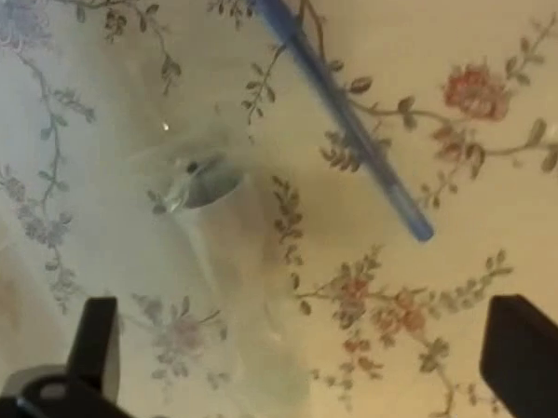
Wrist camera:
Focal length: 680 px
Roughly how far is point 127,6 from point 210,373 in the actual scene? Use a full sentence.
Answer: As the crow flies, point 127,6 to point 210,373 is 204 mm.
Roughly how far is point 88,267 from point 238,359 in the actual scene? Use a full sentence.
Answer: As the crow flies, point 88,267 to point 238,359 is 100 mm.
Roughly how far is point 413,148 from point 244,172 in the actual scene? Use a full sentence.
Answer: As the crow flies, point 413,148 to point 244,172 is 80 mm.
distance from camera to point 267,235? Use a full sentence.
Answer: From where the picture was taken, point 267,235 is about 347 mm away.
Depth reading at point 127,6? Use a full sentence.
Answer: Point 127,6 sits 321 mm from the camera.
